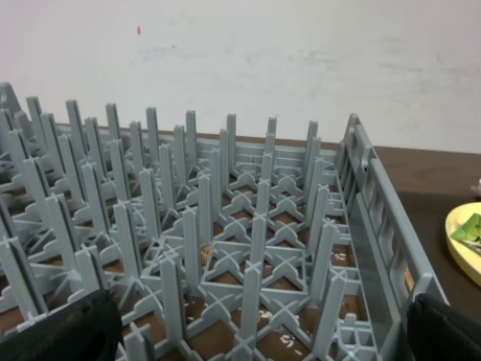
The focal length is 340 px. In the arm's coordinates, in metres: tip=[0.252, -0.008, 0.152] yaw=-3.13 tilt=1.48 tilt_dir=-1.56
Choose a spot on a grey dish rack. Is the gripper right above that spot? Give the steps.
Grey dish rack: pixel (105, 213)
Going straight down, the gripper lands: below the picture
Error right in the picture ≈ -0.152 m
Error up in the picture ≈ 0.215 m
Picture right, in the arm's axes = (cos(yaw), sin(yaw)) = (cos(-3.13), sin(-3.13)) = (-1.000, -0.012)
Picture up, in the arm's axes = (-sin(yaw), cos(yaw)) = (0.012, -1.000)
Move = error right · picture right + error up · picture up = -0.152 · (-1.000, -0.012) + 0.215 · (0.012, -1.000) = (0.155, -0.213) m
Target = tip + move = (0.252, -0.008) + (0.155, -0.213) = (0.407, -0.221) m
Length of the move = √(0.155² + (-0.213)²) = 0.263 m
Lined up (within 0.02 m)? 0.263 ≥ 0.02, so no
